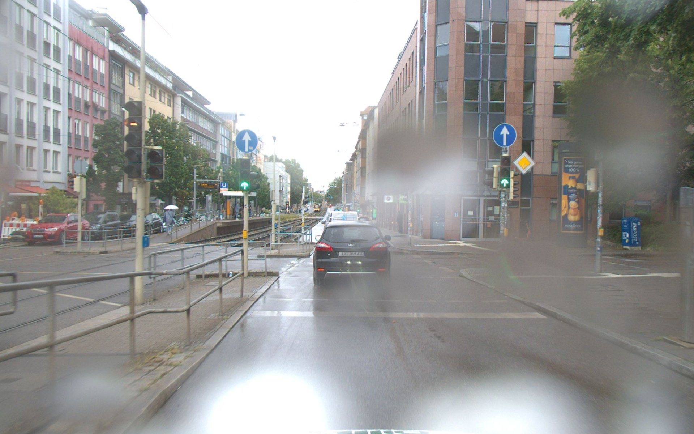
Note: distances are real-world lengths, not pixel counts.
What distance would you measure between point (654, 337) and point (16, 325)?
8941mm

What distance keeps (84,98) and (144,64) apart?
4361cm

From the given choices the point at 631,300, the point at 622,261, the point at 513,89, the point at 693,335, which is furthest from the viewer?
the point at 513,89

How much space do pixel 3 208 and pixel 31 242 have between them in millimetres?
2357

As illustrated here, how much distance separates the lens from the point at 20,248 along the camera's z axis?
99.3ft

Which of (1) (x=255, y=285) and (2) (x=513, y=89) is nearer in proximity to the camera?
(1) (x=255, y=285)

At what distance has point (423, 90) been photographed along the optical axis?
125 ft

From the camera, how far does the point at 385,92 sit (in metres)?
63.9

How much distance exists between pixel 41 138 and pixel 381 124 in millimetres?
38432

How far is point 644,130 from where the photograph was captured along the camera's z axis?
27.1m

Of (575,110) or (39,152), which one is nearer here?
(575,110)

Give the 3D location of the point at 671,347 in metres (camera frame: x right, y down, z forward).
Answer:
(3.64, 1.46, 6.67)

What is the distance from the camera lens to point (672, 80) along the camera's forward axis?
2653 cm

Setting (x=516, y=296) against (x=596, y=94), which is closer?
(x=516, y=296)

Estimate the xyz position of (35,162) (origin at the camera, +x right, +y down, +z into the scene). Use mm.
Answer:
(-22356, -3430, 41150)

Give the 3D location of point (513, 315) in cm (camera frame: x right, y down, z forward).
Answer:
(262, 158, 953)

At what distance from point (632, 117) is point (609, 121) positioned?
141 cm

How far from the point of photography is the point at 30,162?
4057 centimetres

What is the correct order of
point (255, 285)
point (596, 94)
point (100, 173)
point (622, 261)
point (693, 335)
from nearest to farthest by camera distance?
point (693, 335) → point (255, 285) → point (622, 261) → point (596, 94) → point (100, 173)

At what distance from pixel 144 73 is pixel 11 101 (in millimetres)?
32614

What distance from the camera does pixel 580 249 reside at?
82.9ft

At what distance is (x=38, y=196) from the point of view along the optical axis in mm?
37494

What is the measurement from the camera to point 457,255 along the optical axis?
78.1 feet
